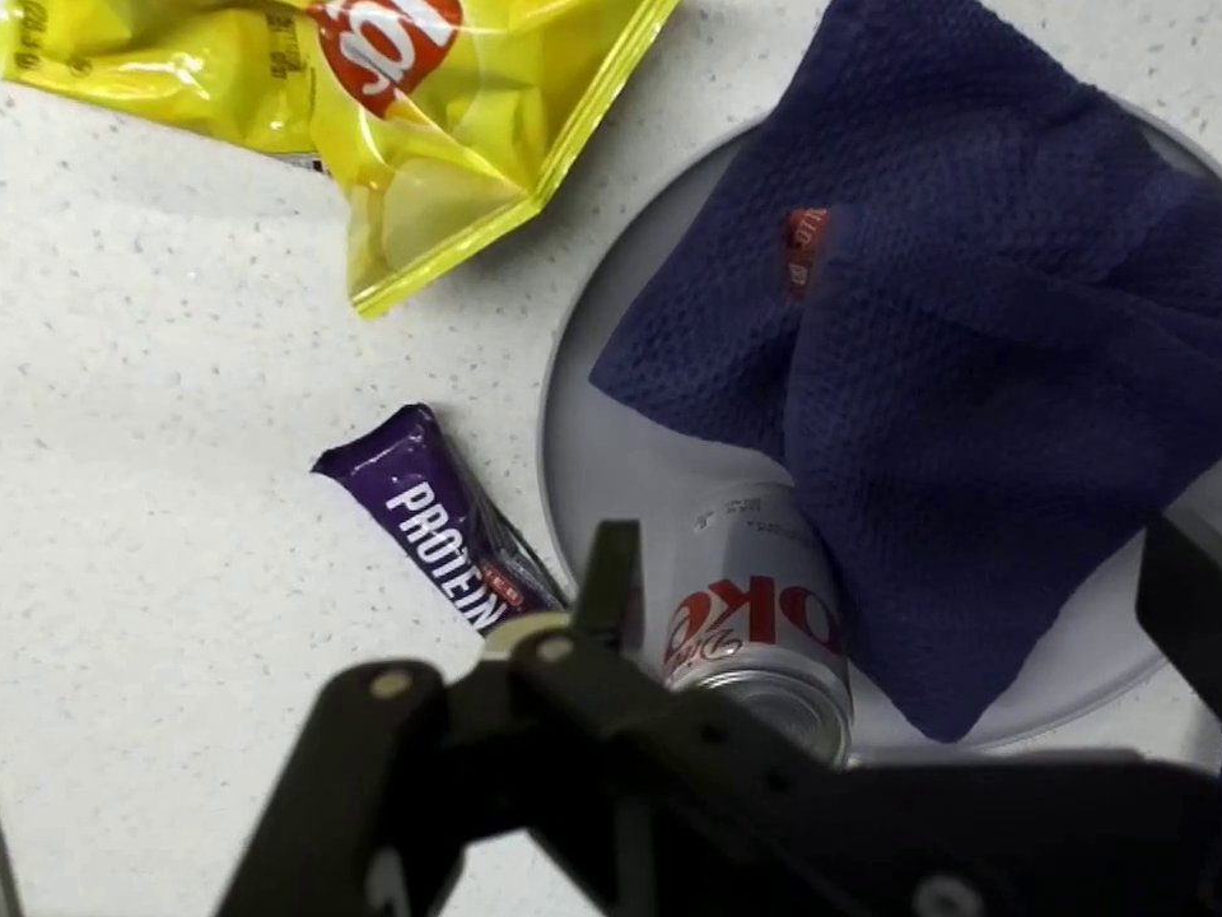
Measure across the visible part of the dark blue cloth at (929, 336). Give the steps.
True span ≈ 14.6 cm
Edge pixels: (793, 476), (1134, 127)
Span in the image = sqrt((1134 - 793)^2 + (476 - 127)^2) = 488 px
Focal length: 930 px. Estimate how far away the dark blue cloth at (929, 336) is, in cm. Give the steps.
Distance = focal length * true span / span in the image = 930 * 14.6 / 488 = 27.8 cm
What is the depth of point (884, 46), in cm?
25.5
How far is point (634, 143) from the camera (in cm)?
29.3
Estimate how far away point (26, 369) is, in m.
0.327
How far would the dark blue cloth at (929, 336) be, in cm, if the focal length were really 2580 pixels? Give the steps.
Distance = focal length * true span / span in the image = 2580 * 14.6 / 488 = 77.2 cm
